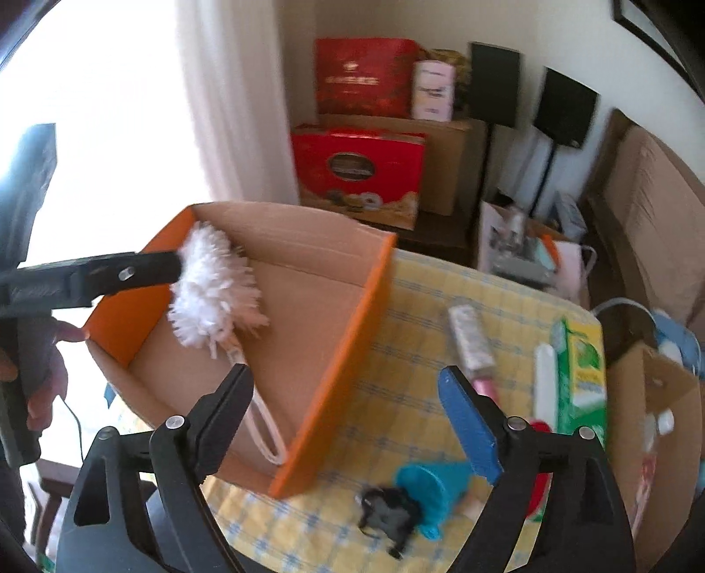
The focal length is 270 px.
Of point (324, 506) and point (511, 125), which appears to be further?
point (511, 125)

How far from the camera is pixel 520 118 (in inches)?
24.80

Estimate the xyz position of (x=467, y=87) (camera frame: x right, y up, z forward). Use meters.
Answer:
(0.315, 0.530, 0.497)

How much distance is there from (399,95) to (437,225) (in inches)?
14.07

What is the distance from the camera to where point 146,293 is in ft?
0.952

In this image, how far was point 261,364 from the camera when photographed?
27.1cm

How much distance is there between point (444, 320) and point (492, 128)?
67.2cm

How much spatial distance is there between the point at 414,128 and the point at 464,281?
424mm

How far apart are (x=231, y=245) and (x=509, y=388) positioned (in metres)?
0.402

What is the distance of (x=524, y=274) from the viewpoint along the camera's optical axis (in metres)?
0.498

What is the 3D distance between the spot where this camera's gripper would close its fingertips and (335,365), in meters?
0.040

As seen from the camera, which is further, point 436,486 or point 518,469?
point 436,486

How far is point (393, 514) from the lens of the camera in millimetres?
152

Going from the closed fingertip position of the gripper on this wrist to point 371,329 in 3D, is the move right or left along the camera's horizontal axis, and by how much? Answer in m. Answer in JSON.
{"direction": "right", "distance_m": 0.023}

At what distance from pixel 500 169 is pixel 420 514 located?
3.393 feet

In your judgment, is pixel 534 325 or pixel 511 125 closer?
pixel 534 325

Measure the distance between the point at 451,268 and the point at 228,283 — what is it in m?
0.279

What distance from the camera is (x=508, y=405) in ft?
0.746

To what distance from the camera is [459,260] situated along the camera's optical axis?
2.112 feet

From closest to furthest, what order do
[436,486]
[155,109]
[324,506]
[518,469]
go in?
1. [518,469]
2. [436,486]
3. [324,506]
4. [155,109]

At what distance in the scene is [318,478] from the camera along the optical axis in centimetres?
19.9

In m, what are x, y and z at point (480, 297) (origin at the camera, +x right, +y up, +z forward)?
(0.171, -0.006, 0.315)

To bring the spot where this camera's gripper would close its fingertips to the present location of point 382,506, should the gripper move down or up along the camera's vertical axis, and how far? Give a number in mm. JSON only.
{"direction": "down", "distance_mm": 131}

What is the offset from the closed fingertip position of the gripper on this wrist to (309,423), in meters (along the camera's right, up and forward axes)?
(-0.022, -0.040, 0.016)

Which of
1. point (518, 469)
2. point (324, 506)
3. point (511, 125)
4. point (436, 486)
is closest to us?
point (518, 469)

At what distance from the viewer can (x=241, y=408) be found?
89 mm

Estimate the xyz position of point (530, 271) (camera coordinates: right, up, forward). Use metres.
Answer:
(0.407, 0.045, 0.497)
